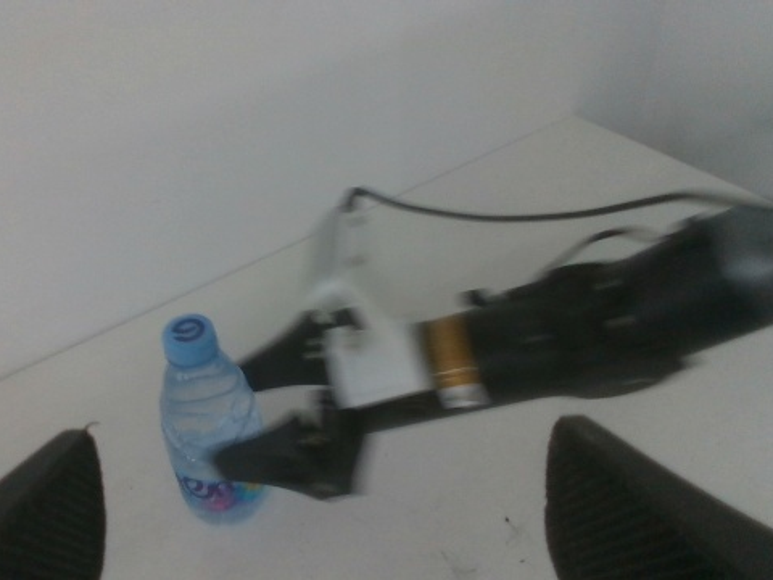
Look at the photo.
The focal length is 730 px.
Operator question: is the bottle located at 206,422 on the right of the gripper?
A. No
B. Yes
A
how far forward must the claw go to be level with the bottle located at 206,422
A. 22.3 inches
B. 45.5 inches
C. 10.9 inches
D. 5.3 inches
C
